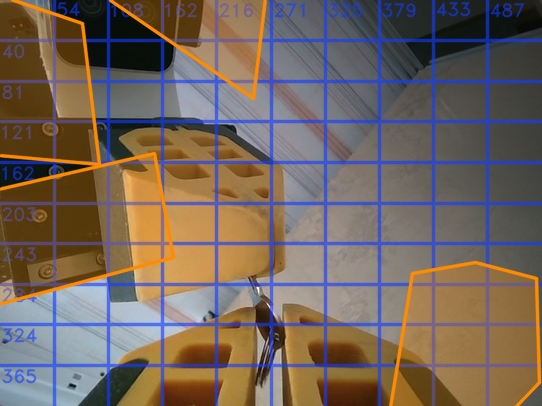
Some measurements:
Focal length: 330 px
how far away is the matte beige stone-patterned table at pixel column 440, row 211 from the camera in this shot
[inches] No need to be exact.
17 inches.
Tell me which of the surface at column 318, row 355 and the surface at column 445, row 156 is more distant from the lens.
The surface at column 445, row 156.
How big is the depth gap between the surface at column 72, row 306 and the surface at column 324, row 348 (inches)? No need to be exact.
23 inches.
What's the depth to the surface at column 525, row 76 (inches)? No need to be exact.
18 inches.
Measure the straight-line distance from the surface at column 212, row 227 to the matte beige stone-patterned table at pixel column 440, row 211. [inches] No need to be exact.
16 inches.
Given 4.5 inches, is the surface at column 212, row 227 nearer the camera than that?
Yep.
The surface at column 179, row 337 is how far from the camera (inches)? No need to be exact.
3 inches.
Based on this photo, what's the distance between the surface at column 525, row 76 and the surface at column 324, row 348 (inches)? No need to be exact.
22 inches.
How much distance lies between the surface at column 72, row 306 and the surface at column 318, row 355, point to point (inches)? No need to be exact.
29 inches.
